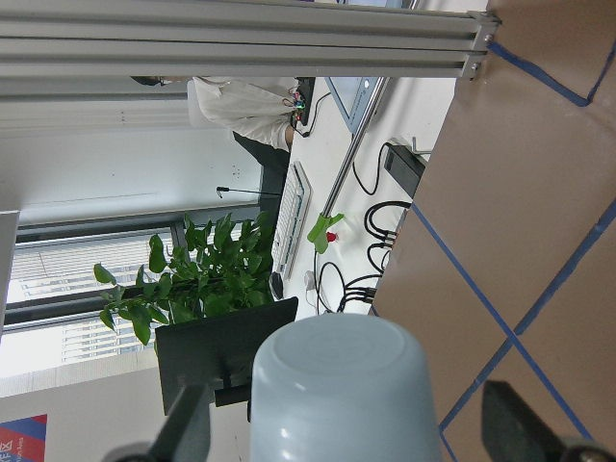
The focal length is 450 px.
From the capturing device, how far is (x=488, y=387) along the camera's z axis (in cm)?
14.0

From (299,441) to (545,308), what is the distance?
1.353 ft

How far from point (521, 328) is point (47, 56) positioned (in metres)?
0.523

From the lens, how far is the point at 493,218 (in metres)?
0.514

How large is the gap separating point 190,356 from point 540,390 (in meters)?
0.768

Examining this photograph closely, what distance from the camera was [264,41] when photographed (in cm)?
39.6

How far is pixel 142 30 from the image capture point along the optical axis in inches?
14.05

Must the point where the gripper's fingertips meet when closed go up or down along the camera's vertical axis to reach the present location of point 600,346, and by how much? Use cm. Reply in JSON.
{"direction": "down", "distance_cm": 4.7}

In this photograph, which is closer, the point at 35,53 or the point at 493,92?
the point at 35,53

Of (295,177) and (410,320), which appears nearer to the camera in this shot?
(410,320)

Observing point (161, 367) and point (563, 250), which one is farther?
point (161, 367)

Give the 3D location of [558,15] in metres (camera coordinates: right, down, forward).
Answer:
(0.226, -0.196, 0.405)

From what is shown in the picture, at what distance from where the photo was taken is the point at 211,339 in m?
1.005

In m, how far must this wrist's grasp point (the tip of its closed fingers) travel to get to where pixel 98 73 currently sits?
0.335

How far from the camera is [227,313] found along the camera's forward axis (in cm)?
97.7

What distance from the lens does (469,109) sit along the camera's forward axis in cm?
52.6

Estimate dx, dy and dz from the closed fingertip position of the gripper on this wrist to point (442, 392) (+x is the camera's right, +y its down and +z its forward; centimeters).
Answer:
(17.9, 17.5, 48.6)

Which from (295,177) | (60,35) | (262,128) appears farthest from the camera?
(262,128)

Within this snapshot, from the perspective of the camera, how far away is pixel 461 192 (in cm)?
55.7

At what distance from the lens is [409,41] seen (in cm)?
44.4

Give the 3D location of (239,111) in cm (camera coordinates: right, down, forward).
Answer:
(-25.2, -42.7, 159.3)

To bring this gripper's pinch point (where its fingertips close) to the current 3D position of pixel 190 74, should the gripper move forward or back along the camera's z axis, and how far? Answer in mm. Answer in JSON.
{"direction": "forward", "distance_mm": 236}

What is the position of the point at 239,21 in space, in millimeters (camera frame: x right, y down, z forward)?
(-60, -177, 379)

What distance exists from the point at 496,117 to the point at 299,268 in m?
0.987

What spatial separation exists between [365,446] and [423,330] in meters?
0.575

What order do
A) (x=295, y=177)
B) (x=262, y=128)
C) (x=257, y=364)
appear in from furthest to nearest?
(x=262, y=128) > (x=295, y=177) > (x=257, y=364)

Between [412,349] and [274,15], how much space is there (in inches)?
13.18
